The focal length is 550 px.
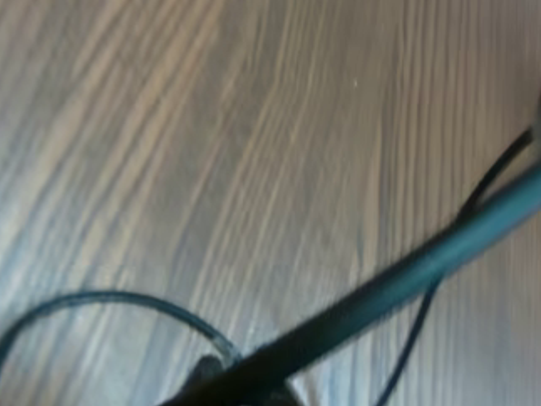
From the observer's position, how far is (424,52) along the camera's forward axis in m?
0.361

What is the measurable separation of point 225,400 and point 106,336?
15.1 centimetres

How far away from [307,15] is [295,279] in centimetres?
15.4

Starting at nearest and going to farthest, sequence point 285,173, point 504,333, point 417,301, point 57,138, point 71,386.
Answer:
point 71,386, point 57,138, point 285,173, point 417,301, point 504,333

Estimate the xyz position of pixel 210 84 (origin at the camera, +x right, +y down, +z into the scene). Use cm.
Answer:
(-3.0, -5.9, 27.0)

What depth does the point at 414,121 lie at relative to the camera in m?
0.340

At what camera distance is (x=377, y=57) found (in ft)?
1.107

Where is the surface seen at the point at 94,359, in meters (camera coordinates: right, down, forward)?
(-0.069, 0.061, 0.211)

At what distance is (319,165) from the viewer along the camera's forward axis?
0.293 m

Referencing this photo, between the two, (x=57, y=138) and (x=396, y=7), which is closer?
(x=57, y=138)

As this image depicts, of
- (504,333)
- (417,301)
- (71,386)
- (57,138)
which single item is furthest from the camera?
(504,333)

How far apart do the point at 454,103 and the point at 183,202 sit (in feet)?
0.688

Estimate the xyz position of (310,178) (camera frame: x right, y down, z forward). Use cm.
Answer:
(2.1, -1.3, 28.7)

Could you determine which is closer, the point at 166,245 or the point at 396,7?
the point at 166,245

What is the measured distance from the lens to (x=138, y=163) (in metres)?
0.241

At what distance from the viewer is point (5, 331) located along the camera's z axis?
198mm

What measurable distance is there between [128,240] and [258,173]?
0.075 m

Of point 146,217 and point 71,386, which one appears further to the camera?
point 146,217

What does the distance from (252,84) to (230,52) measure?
20 mm

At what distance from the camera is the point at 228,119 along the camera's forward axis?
270 mm

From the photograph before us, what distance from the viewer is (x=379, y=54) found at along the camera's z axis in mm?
339

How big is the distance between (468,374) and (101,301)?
208 mm

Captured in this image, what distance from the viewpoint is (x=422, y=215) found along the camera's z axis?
32.2 cm
